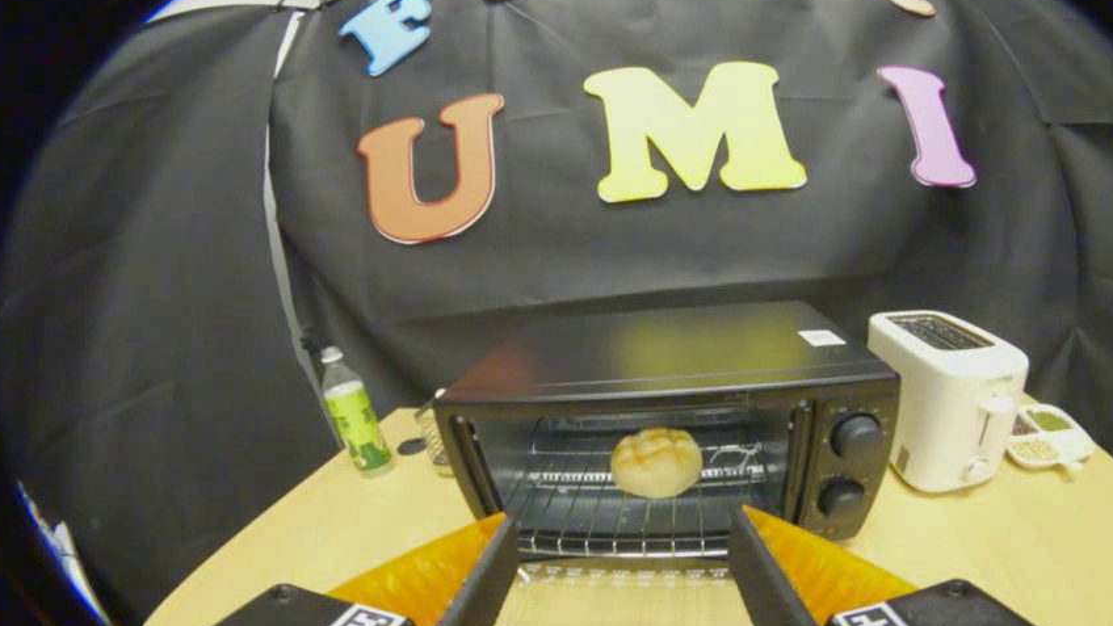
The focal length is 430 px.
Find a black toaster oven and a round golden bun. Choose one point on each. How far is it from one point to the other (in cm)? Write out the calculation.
Black toaster oven: pixel (677, 381), depth: about 26.4 cm
Round golden bun: pixel (655, 462), depth: about 30.6 cm
Difference in the image plane: about 7.1 cm
Depth difference = 30.6 - 26.4 = 4.2 cm
Distance = sqrt(difference in the image plane^2 + depth difference^2) = sqrt(7.1^2 + 4.2^2) = 8.2 cm
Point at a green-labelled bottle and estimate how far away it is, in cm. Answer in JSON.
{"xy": [355, 412], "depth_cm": 47.2}
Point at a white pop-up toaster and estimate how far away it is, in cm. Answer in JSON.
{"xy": [949, 396], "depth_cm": 29.6}
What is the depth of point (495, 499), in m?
0.33
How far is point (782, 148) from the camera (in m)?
0.58
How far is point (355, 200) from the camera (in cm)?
65.5
